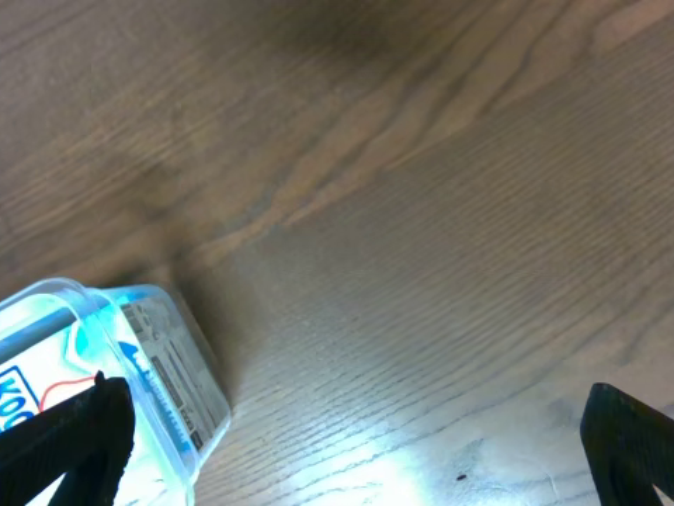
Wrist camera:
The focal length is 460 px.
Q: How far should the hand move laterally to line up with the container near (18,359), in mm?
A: 210 left
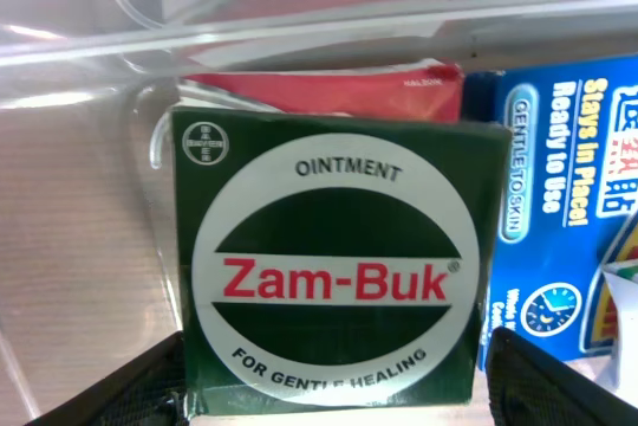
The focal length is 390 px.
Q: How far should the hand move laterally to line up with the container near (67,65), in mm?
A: 88 left
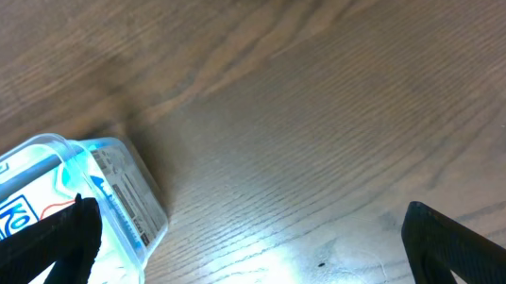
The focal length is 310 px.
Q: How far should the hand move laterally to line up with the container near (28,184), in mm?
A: 206 left
